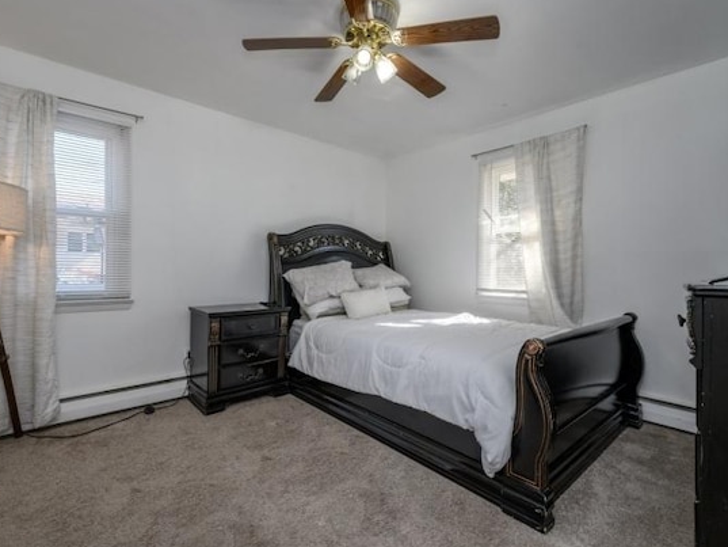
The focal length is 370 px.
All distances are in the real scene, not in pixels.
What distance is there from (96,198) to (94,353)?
1167 millimetres

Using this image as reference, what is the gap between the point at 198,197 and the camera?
317 cm

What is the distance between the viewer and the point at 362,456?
2157 mm

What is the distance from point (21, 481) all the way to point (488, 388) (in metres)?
2.42

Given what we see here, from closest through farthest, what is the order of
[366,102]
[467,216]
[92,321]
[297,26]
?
[297,26] → [92,321] → [366,102] → [467,216]

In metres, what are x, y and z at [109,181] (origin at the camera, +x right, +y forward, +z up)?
(-1.98, 2.77, 0.71)

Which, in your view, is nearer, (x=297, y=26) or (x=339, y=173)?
(x=297, y=26)

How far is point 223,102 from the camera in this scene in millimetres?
3125

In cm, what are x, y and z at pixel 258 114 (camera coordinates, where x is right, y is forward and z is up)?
(-99, 338, 147)

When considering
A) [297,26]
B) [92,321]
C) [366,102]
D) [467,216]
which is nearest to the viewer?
[297,26]

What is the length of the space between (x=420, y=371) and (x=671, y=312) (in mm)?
2027

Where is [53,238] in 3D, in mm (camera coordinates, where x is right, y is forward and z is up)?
(-2127, 2420, 241)

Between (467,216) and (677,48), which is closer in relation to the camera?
(677,48)

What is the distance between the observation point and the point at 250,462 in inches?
80.9

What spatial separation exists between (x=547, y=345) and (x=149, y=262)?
9.47 ft

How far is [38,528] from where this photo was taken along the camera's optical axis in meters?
1.48

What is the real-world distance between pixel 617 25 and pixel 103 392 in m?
4.15

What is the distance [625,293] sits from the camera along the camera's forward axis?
2.93 meters

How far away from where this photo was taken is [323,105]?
3.18 meters

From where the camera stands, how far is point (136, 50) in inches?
94.4

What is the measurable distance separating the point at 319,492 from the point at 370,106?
293 cm

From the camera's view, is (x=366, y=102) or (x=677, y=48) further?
(x=366, y=102)

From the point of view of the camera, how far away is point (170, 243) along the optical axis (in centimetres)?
302
